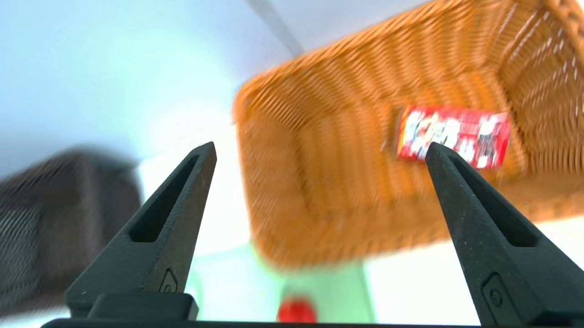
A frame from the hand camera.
depth reading for the red snack pouch @ (453, 136) (centimetres): 28
distance from pixel (46, 18) to the red snack pouch @ (453, 136) (centimetres): 34
depth at pixel (247, 111) (centimetres): 32
far object pixel (151, 158) vs pixel (439, 128): pixel (151, 158)
depth order pixel (224, 254) vs pixel (46, 18) - farther: pixel (224, 254)
